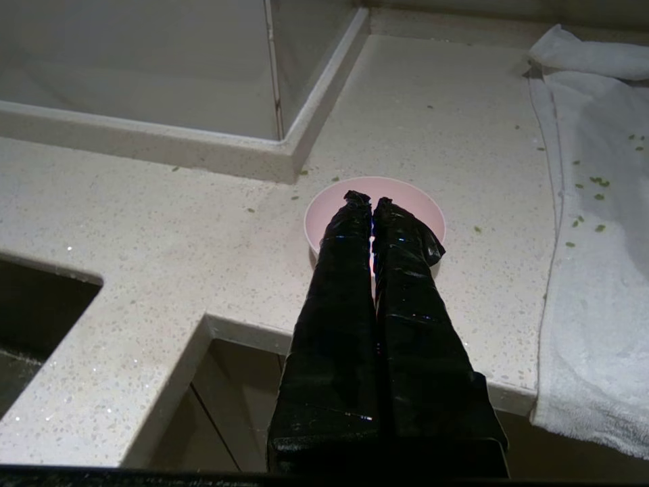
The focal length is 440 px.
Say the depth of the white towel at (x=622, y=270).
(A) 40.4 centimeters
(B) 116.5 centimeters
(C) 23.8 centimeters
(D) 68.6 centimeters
(A)
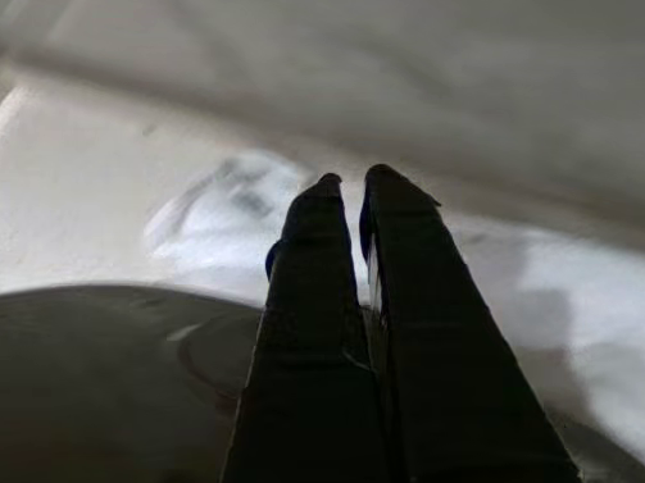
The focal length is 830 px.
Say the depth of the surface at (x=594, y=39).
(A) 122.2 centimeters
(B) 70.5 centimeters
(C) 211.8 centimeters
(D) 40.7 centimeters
(D)
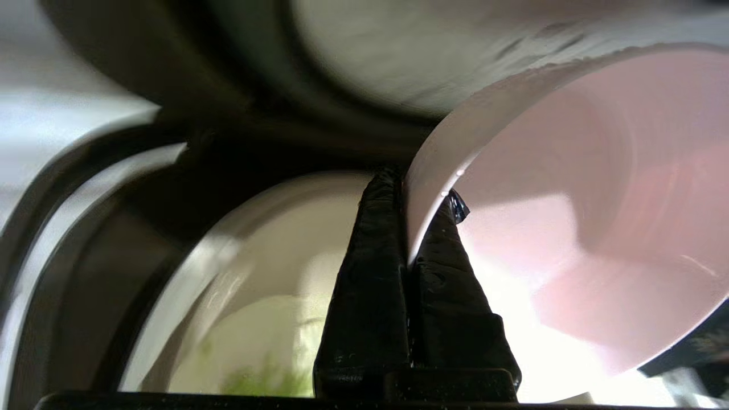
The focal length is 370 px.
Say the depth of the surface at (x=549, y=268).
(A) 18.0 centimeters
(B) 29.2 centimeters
(A)
